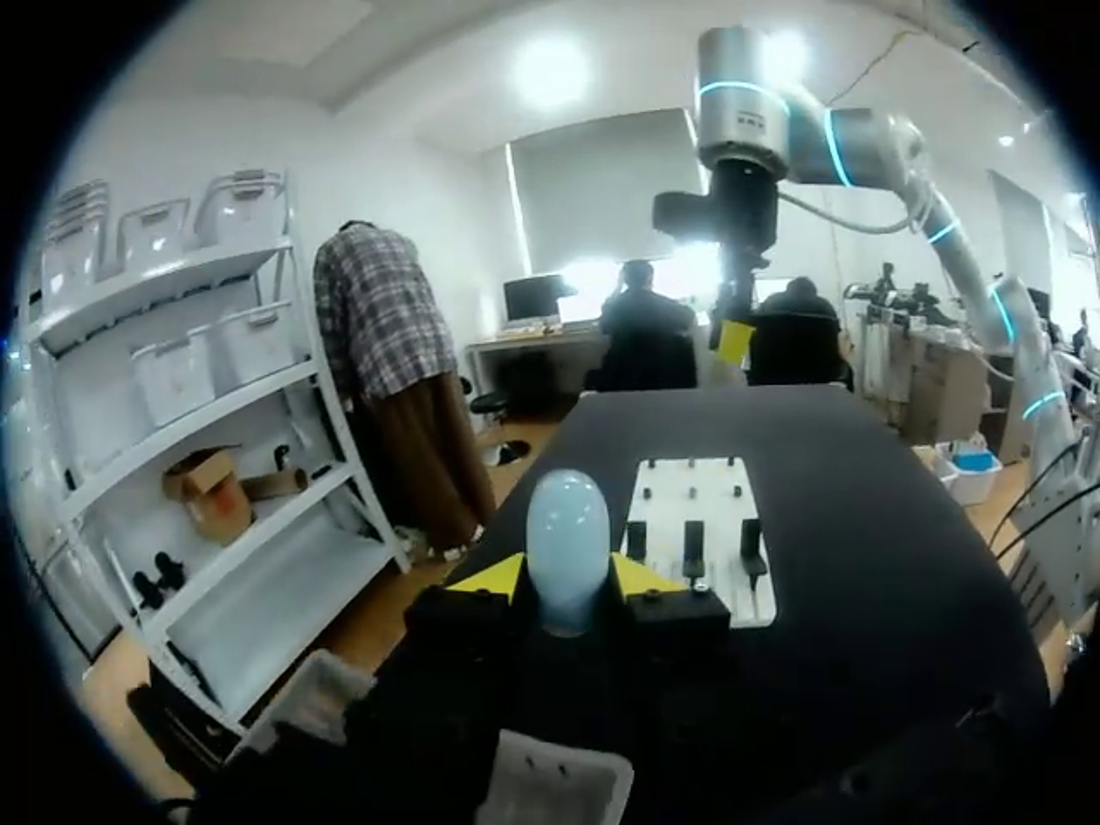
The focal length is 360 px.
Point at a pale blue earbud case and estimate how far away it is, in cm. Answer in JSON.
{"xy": [568, 547], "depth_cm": 10.1}
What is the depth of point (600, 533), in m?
0.10
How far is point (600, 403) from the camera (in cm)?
86.2
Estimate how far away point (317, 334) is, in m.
1.03
